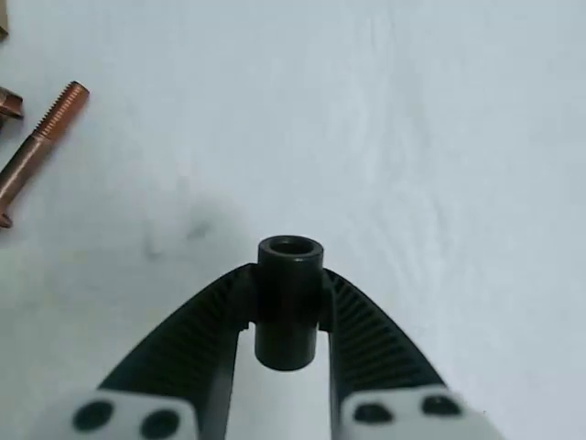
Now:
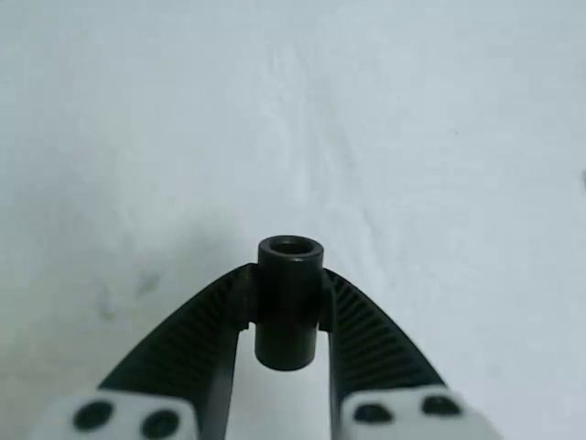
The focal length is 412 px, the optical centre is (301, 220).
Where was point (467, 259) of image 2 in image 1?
[531, 260]
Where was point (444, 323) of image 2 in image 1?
[496, 319]
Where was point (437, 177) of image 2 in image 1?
[516, 171]
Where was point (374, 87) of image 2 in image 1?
[467, 64]
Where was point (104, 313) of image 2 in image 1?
[153, 252]
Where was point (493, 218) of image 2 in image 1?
[566, 223]
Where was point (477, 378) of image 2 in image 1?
[519, 377]
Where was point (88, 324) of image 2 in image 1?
[135, 259]
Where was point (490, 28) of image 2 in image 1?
out of view
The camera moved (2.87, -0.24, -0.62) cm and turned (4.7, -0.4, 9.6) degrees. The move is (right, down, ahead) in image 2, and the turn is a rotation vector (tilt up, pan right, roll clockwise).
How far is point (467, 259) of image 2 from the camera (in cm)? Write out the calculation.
Same point in image 1: (531, 260)
Lens distortion: small
With the camera's turn undone = (531, 260) rotated by (-4.7, 0.4, -9.6) degrees = (543, 255)
Parallax in x = 543 - 467 = 76 px
Pixels from centre = 543 - 301 = 242 px
Depth = (focal length * move right - pixels from centre * move ahead) / parallax = (412 * 2.87 - 242 * (-0.62)) / 76 = (1182.44 - (-150.04)) / 76 = 1332.48 / 76 = 17.5 cm
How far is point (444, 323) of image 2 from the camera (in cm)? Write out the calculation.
Same point in image 1: (496, 319)
Lens distortion: small
With the camera's turn undone = (496, 319) rotated by (-4.7, 0.4, -9.6) degrees = (520, 320)
Parallax in x = 520 - 444 = 76 px
Pixels from centre = 520 - 301 = 219 px
Depth = (focal length * move right - pixels from centre * move ahead) / parallax = (412 * 2.87 - 219 * (-0.62)) / 76 = (1182.44 - (-135.78)) / 76 = 1318.22 / 76 = 17.3 cm
